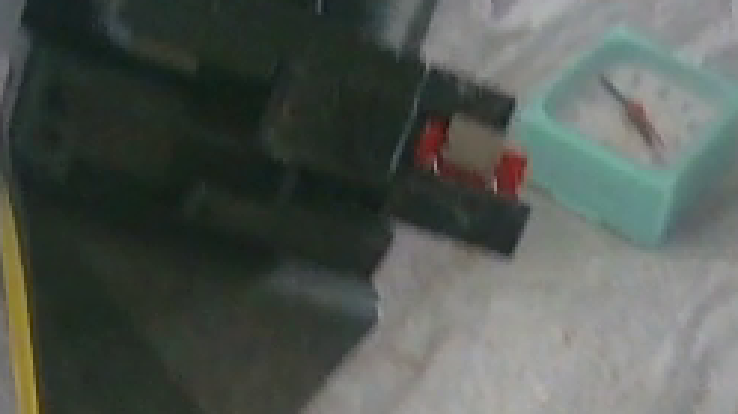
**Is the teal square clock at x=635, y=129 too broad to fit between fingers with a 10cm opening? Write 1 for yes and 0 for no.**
0

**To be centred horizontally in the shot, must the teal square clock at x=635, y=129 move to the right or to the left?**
left

